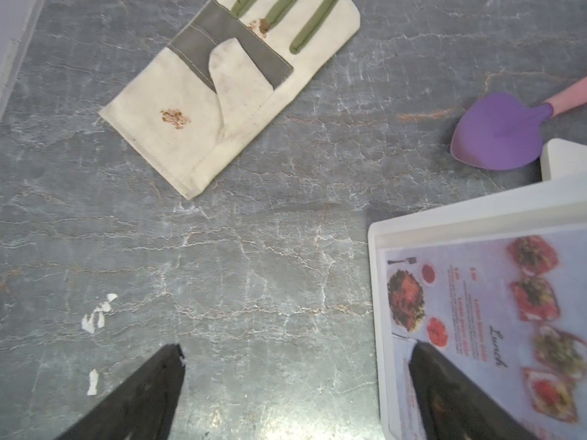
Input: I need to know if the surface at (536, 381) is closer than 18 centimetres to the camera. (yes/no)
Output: Yes.
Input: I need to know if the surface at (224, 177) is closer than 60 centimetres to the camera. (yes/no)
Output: Yes.
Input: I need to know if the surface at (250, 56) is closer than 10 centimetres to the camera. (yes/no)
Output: No.
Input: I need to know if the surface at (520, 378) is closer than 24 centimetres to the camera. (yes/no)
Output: Yes.
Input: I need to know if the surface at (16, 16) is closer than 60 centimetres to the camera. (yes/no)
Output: Yes.
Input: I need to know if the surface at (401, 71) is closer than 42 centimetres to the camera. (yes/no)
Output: Yes.
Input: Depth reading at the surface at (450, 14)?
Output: 27.3 centimetres.
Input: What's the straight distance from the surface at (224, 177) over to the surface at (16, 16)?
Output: 30.0 centimetres.
